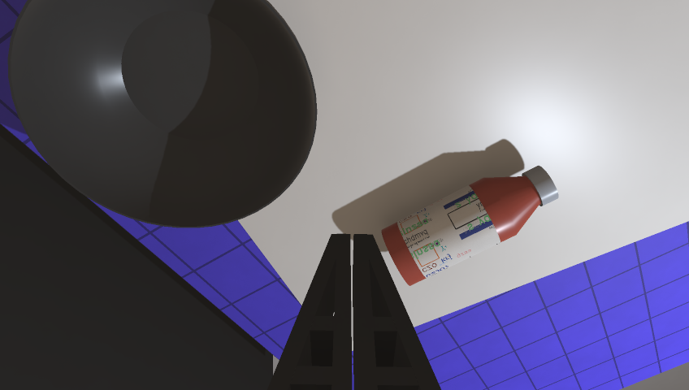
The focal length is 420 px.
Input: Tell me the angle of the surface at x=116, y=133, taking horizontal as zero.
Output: 44°
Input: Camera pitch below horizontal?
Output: 56°
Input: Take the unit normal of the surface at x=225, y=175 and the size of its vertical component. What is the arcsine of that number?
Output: 37°
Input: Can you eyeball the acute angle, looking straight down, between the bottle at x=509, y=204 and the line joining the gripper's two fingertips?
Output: 29°
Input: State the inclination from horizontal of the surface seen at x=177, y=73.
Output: 0°
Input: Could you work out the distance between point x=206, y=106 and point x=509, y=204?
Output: 229 mm
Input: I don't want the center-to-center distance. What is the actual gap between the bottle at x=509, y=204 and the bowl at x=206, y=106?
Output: 108 mm
